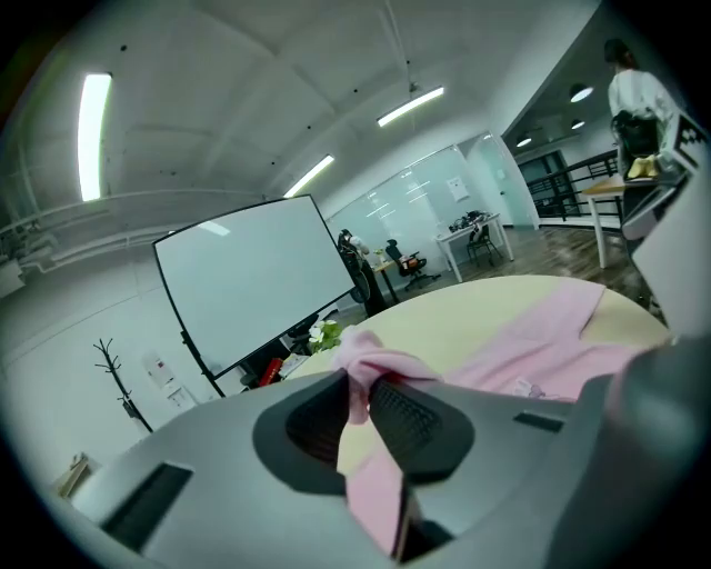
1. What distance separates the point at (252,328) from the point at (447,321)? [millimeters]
994 mm
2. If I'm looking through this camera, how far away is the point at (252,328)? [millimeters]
893 mm
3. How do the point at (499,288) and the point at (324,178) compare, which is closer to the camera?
the point at (499,288)
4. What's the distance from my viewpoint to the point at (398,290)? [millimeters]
3748 mm
